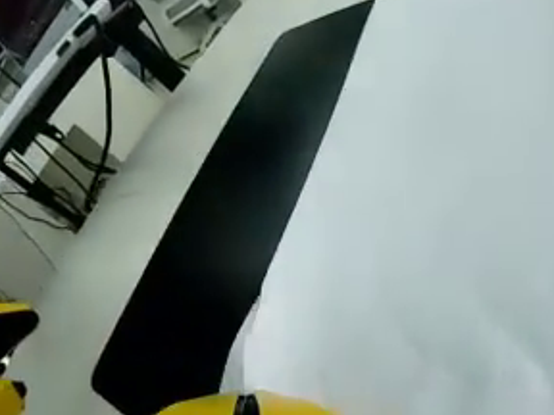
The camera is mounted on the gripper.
**Depth-wise, the spot at 77,356 or the spot at 322,308: which comes first?**
the spot at 322,308

**What's the distance from my viewpoint to the spot at 214,375? Report lengths in cm.**
15.3 cm

**Quick one: depth of the spot at 114,312? Report lengths in cm.**
23.2 cm

